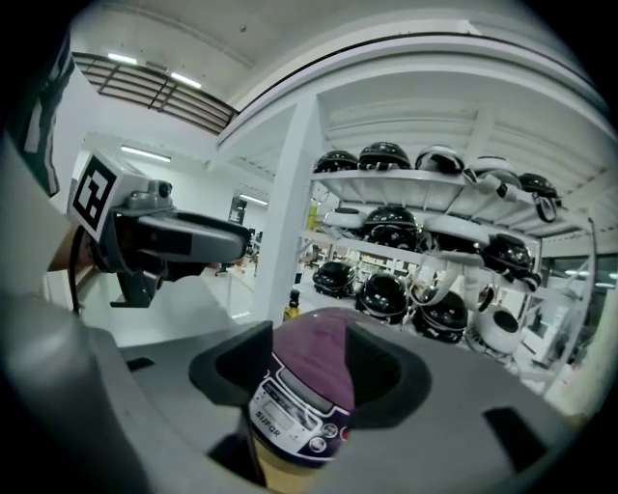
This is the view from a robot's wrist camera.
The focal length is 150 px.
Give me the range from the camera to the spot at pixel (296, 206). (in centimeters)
102 cm
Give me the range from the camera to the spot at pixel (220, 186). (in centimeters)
366 cm
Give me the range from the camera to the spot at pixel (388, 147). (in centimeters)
65 cm
